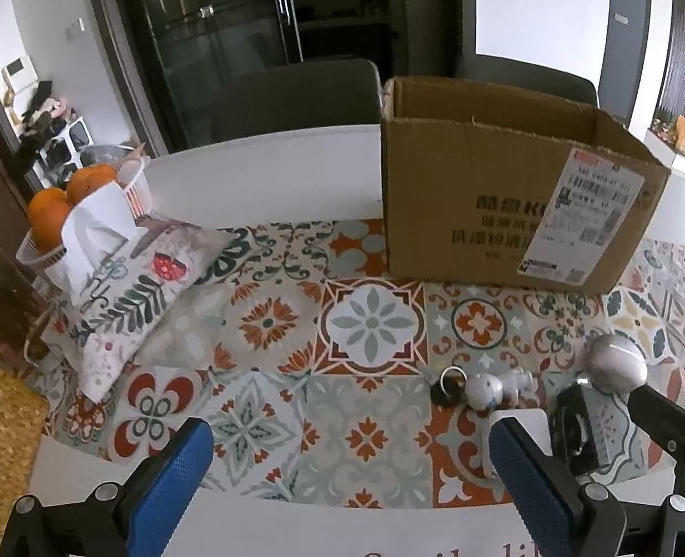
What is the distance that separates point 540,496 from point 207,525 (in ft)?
0.735

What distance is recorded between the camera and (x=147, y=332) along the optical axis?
0.286 metres

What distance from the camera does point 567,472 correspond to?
6.4 centimetres

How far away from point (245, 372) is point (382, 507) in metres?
0.151

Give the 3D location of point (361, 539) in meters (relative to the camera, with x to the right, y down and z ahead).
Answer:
(0.011, 0.164, 0.170)

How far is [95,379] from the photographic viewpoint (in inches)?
9.18

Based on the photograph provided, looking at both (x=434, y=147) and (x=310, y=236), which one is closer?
(x=434, y=147)

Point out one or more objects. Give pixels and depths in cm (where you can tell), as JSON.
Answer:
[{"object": "tissue pouch", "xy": [132, 291], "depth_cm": 27.8}, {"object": "white flat block", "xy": [524, 425]}, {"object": "key ring", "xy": [488, 389]}, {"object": "open cardboard box", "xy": [510, 191], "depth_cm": 21.8}, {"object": "pale computer mouse", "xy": [616, 363], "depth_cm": 20.0}]

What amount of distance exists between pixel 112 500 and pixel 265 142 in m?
0.609

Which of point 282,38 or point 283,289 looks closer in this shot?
point 283,289

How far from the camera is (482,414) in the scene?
21.8 centimetres

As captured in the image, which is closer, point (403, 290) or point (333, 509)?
point (333, 509)

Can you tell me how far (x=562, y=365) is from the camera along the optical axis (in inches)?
9.16

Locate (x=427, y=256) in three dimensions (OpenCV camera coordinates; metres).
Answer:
(0.071, -0.019, 0.282)

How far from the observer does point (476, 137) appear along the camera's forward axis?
195 mm

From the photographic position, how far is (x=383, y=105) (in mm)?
234

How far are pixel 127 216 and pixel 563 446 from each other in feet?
1.374

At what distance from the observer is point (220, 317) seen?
31.0 centimetres
